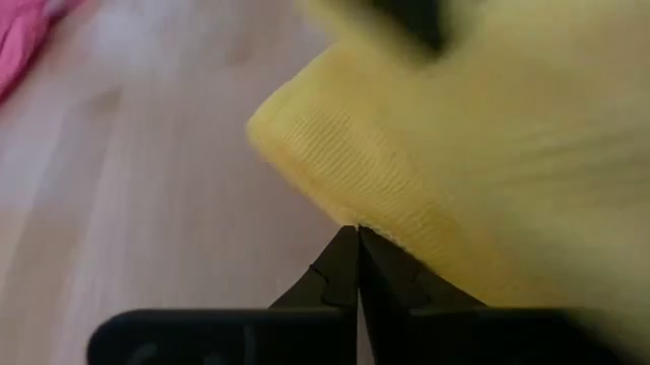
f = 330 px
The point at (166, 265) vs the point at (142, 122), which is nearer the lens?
The point at (166, 265)
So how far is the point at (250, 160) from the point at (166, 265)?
About 2.2 in
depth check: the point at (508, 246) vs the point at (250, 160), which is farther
The point at (250, 160)
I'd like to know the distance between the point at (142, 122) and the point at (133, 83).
About 1.6 in
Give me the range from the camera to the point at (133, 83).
About 8.3 in
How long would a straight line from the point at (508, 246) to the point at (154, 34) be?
About 10.0 in
